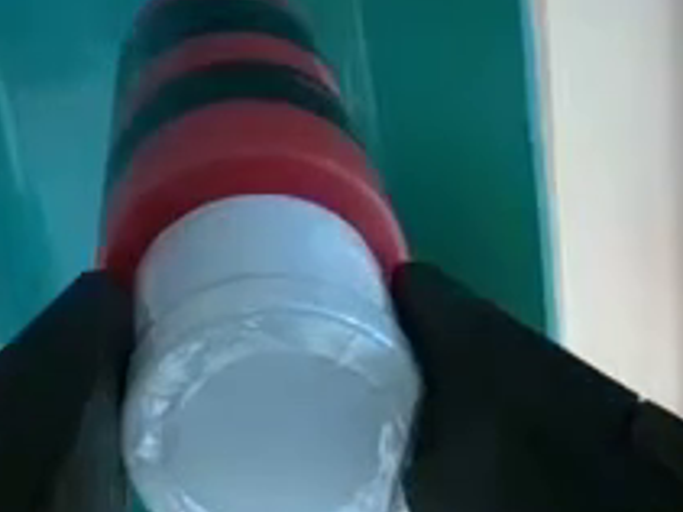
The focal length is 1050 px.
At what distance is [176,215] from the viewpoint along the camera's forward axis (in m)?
0.106

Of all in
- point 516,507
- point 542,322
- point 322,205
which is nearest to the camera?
point 516,507

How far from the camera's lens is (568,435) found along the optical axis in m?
0.075

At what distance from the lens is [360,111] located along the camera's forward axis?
0.238 meters

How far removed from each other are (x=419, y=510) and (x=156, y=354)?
29 millimetres

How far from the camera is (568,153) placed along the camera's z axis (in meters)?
0.264

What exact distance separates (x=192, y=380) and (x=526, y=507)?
0.028 m

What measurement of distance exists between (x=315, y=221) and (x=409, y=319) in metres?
0.013

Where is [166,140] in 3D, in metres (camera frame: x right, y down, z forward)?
(-0.020, -0.013, 0.115)

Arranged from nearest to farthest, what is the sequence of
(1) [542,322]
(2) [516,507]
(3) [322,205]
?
(2) [516,507]
(3) [322,205]
(1) [542,322]

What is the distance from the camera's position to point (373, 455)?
9.6 cm

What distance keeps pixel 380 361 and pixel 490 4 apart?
0.112 m

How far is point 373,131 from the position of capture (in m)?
0.240

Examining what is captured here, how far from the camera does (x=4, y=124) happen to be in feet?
0.707

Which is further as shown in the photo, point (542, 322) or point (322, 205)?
point (542, 322)

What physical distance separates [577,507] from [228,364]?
0.031 m

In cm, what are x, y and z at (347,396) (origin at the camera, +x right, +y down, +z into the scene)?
(0.0, 1.2, 9.3)

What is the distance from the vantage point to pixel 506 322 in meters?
0.095

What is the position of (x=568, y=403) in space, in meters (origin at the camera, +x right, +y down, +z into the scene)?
(0.016, 0.010, 0.079)

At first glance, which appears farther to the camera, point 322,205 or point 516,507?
point 322,205

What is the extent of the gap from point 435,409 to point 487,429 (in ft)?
0.034

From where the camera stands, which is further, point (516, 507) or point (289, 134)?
point (289, 134)

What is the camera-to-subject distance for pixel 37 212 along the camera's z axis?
0.738ft
